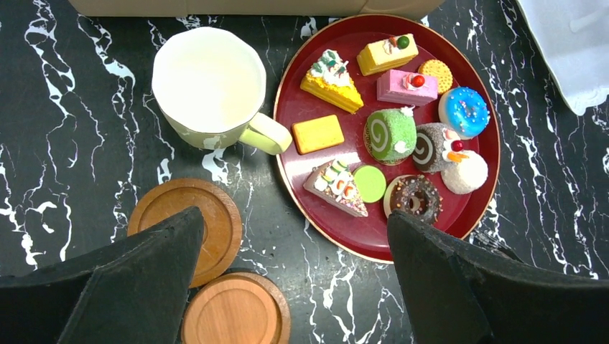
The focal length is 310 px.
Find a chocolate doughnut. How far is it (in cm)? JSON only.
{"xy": [413, 197], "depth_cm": 37.0}
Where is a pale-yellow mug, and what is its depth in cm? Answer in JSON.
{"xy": [208, 69], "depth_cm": 23.3}
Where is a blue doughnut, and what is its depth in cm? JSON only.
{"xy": [464, 111], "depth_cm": 38.3}
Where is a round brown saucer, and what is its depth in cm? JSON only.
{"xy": [182, 193], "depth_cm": 31.3}
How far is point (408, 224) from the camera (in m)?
0.120
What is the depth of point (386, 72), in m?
0.368
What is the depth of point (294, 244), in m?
0.347
